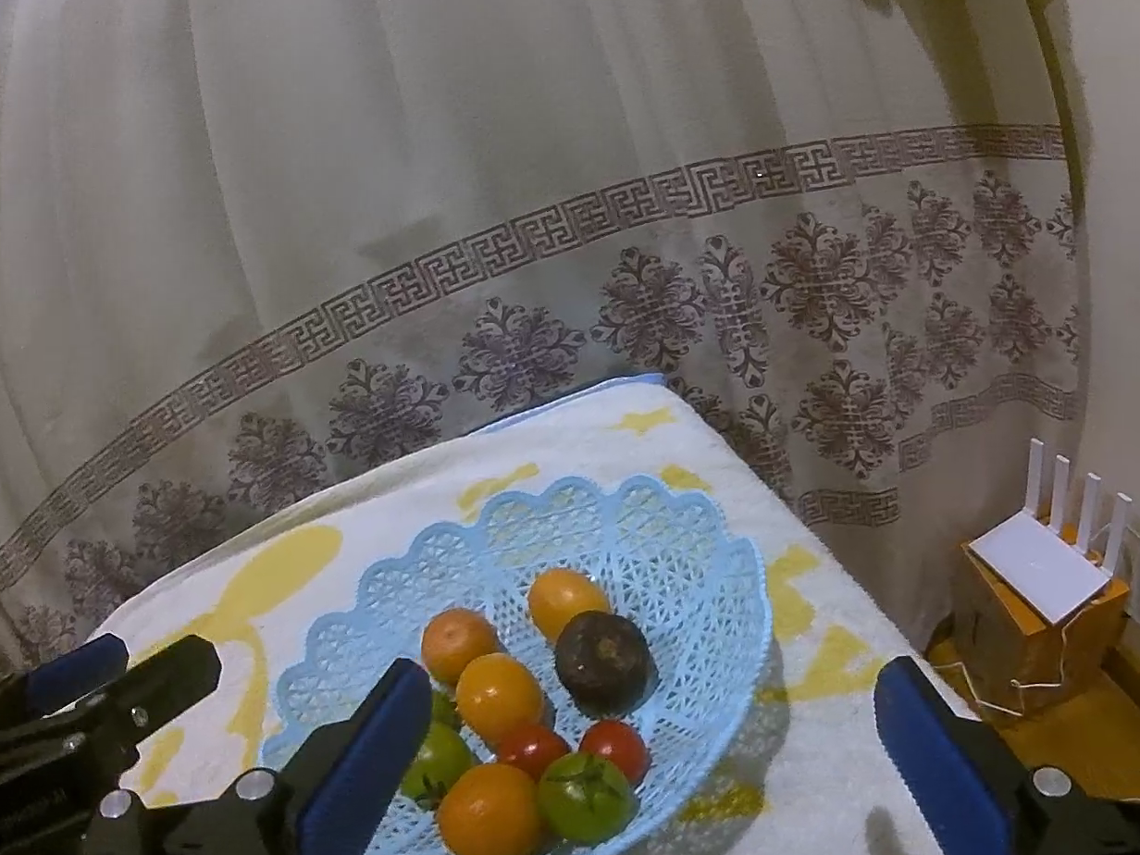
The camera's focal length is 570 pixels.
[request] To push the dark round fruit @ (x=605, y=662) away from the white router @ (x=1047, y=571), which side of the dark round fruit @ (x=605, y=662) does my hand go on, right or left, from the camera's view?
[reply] Right.
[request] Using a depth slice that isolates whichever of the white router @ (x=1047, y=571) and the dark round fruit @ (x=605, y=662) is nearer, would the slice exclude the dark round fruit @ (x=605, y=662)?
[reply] No.
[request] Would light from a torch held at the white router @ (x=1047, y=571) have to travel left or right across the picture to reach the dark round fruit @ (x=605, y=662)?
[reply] Left.
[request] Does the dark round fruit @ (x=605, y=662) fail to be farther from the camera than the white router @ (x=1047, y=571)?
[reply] Yes.
